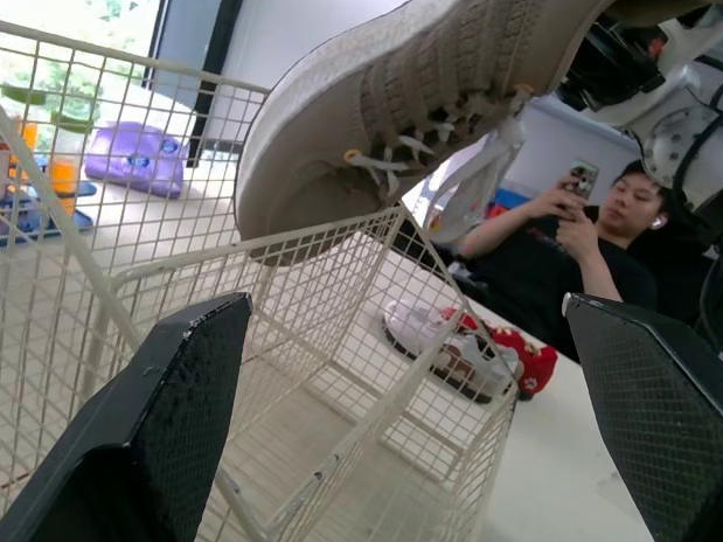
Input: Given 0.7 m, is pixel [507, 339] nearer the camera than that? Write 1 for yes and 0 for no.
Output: 1
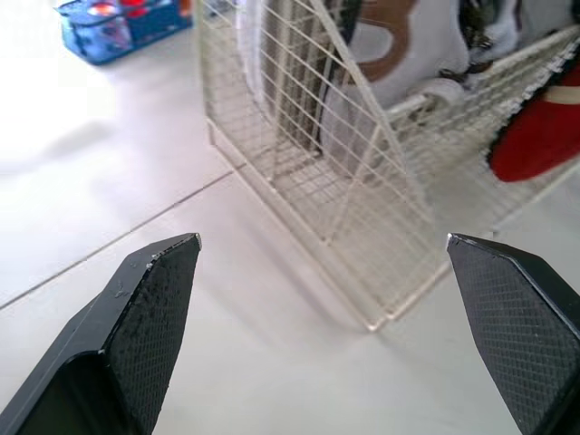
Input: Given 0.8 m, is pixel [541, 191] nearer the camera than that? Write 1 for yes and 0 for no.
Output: 1
